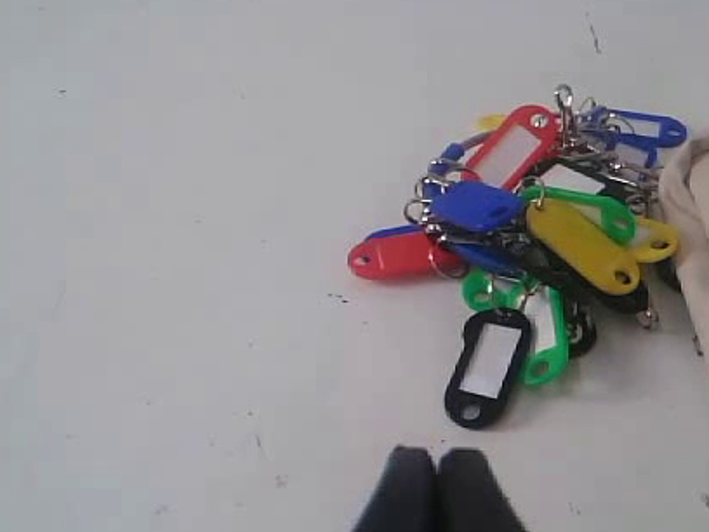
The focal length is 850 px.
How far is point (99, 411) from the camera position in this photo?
279mm

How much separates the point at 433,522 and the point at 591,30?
1.321 ft

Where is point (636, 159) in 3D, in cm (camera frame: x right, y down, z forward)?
(11.7, -4.4, 34.8)

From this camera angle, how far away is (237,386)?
283 millimetres

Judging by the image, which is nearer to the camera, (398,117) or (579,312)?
(579,312)

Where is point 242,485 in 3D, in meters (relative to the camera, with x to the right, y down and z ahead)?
(-0.033, 0.065, 0.255)

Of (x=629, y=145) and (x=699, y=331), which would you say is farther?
(x=629, y=145)

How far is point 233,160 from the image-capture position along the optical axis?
1.240 ft

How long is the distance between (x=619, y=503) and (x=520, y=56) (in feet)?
0.848

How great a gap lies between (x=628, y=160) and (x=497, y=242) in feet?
0.285

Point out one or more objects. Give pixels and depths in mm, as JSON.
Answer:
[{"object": "key tags", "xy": [541, 244], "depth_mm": 289}, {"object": "table", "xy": [134, 252], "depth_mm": 336}]

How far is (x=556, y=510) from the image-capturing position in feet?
0.791

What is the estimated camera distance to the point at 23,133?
1.323 feet

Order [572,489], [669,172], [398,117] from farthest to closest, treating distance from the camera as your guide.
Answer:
[398,117], [669,172], [572,489]

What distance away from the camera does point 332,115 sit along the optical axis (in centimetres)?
40.1

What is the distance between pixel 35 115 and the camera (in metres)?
0.414

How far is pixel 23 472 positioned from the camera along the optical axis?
0.264 metres

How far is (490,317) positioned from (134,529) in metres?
0.128
